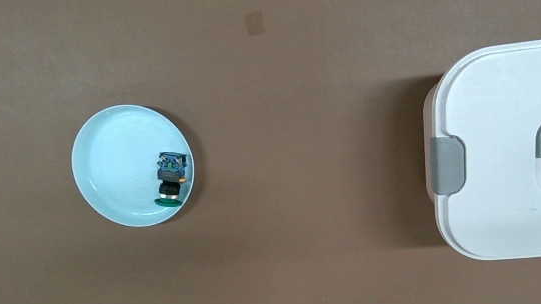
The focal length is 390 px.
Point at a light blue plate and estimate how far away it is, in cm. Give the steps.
Location: (110, 168)
Edges: (71, 165), (194, 165)
Apparent size = 194 − 71 = 123 px
Physical size ≈ 18.7 cm
Depth = focal length × physical size / apparent size = 390 × 18.7 / 123 = 59.3 cm
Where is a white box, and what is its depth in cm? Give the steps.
Location: (529, 144)
Edges: (516, 43), (516, 258)
Apparent size = 258 − 43 = 215 px
Physical size ≈ 23.5 cm
Depth = focal length × physical size / apparent size = 390 × 23.5 / 215 = 42.6 cm
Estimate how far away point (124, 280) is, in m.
0.637
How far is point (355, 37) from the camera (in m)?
0.537
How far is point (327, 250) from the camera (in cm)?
60.9
